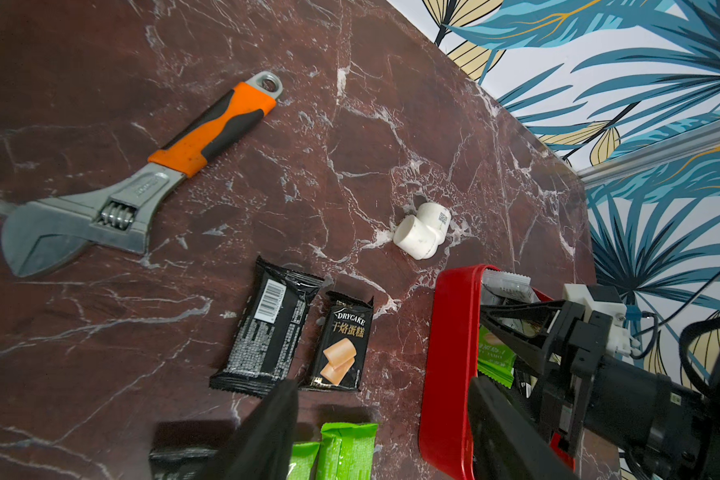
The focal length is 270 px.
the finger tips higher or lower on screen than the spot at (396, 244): lower
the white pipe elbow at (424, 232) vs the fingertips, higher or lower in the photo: higher
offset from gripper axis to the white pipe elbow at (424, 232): right: 4 cm and down: 4 cm
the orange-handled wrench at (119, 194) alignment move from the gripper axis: left: 16 cm and up: 3 cm
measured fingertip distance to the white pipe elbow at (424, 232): 19 cm
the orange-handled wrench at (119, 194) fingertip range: 19 cm
